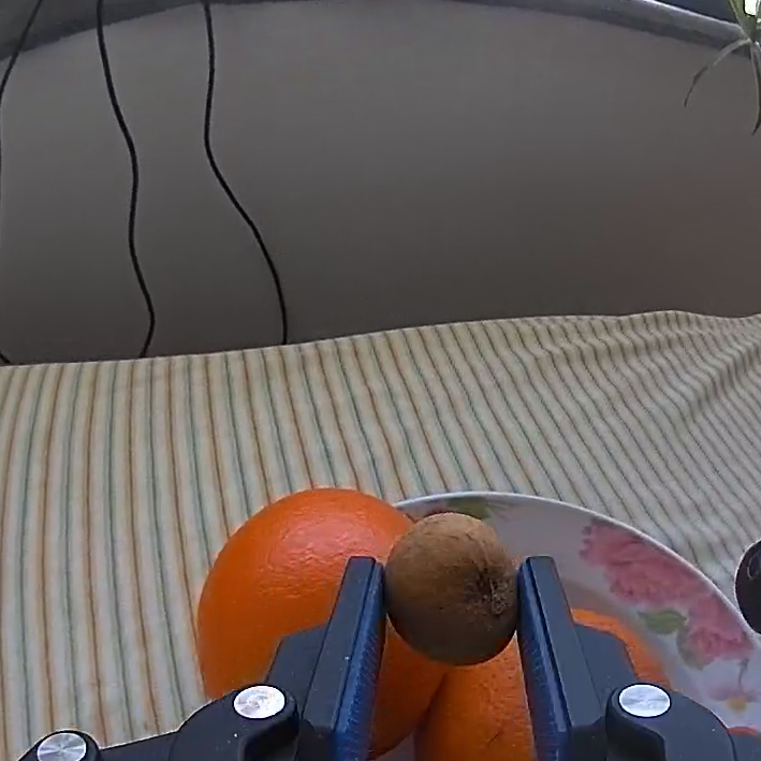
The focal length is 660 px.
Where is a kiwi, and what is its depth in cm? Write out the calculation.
Pixel: (449, 567)
Edge pixels: (447, 513), (453, 664)
Apparent size = √((453 - 447)² + (664 - 513)²) = 151 px
Physical size ≈ 2.7 cm
Depth = focal length · physical size / apparent size = 660 · 2.7 / 151 = 11.8 cm
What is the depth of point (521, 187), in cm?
49.1
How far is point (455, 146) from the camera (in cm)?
45.1
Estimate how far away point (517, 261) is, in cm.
53.9
